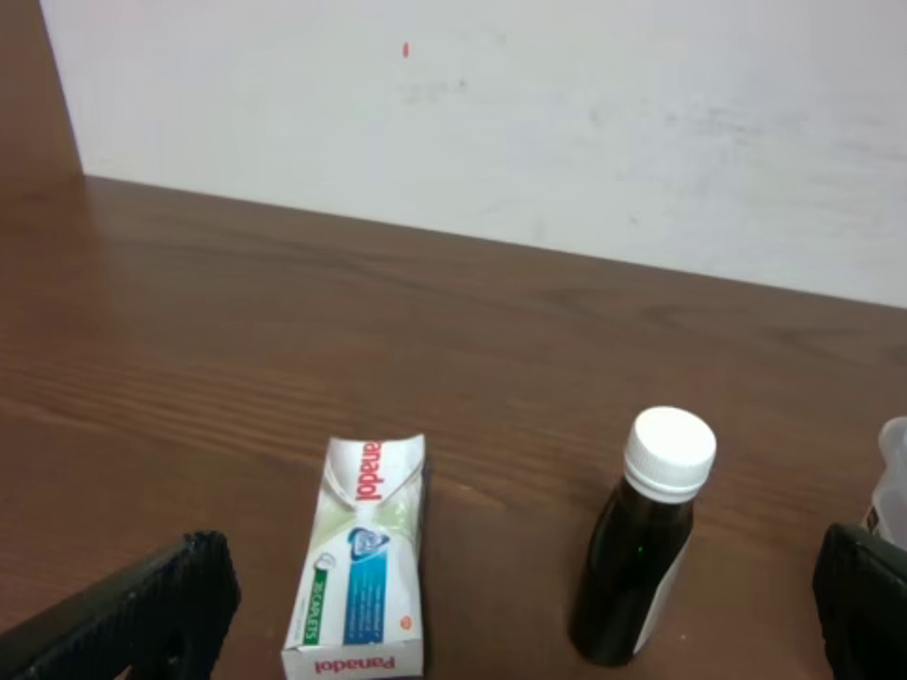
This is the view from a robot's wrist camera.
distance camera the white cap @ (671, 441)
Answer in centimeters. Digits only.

21.3

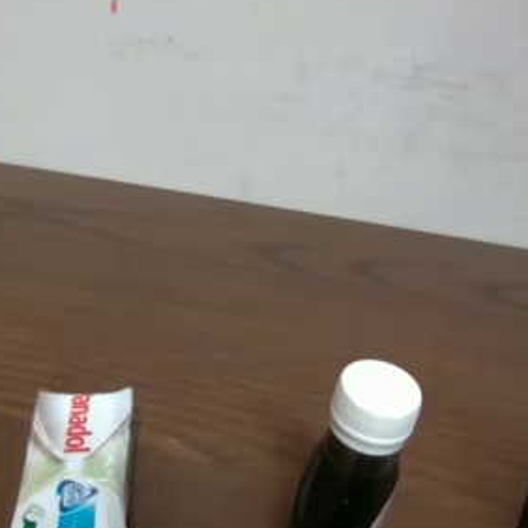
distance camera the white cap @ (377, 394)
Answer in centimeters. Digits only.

21.3

